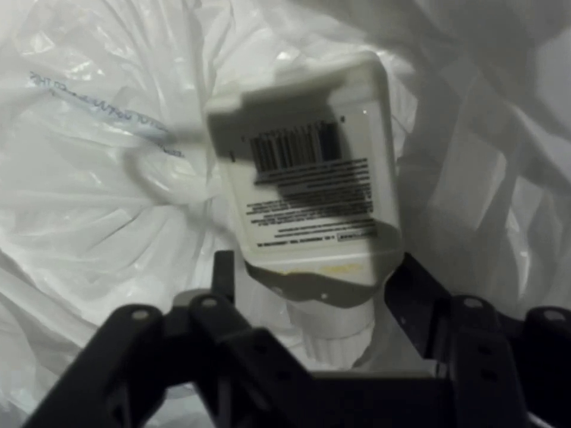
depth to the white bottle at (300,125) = 0.124m
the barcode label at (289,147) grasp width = 0.011m
